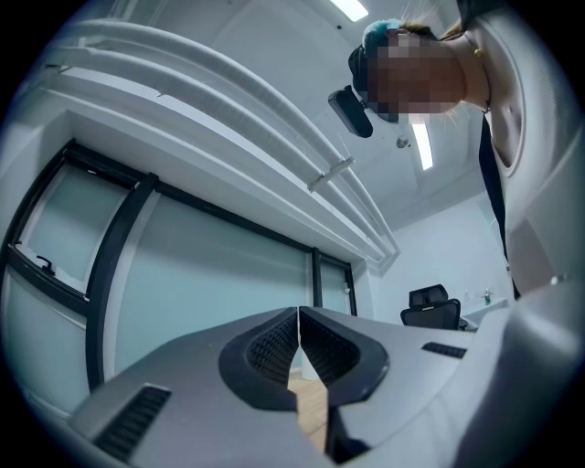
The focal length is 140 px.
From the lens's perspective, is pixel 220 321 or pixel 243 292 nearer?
pixel 220 321

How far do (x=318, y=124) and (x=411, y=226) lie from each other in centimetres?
251.7

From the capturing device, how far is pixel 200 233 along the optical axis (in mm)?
853

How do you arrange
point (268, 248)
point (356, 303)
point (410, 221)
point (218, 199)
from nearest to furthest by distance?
point (218, 199), point (268, 248), point (356, 303), point (410, 221)

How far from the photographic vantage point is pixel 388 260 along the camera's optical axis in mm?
2386

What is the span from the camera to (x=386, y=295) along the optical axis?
2.158 m

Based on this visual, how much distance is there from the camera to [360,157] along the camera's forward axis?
193.2cm

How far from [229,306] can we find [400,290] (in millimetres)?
2697

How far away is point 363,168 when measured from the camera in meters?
2.101

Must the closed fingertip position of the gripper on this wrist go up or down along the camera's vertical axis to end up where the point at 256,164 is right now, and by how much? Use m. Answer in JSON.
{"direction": "up", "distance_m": 0.552}

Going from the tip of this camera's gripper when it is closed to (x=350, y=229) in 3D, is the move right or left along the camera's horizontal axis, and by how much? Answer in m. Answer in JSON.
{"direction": "right", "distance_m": 0.696}

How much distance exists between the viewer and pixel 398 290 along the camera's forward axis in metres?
2.048

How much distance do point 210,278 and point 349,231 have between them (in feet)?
5.025

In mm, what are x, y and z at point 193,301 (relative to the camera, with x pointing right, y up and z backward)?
(-599, -396, -676)

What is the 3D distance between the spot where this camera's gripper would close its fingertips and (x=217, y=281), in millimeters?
914

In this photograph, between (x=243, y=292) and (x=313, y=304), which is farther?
(x=313, y=304)

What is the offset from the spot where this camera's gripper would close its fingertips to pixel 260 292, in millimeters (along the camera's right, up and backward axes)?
(-258, -389, -904)

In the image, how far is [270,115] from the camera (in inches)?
52.35

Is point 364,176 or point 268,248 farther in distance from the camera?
point 364,176

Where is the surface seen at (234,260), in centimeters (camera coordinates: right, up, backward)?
(-43.1, -18.9, -96.1)

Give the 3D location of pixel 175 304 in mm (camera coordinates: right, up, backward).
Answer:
(-671, -399, -599)

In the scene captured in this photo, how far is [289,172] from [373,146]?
5.678 feet

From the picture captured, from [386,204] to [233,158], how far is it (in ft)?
10.670

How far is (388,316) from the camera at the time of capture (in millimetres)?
1964

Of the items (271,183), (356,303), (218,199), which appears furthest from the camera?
(356,303)

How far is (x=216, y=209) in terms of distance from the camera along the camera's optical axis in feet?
3.093

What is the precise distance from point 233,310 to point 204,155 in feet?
3.356
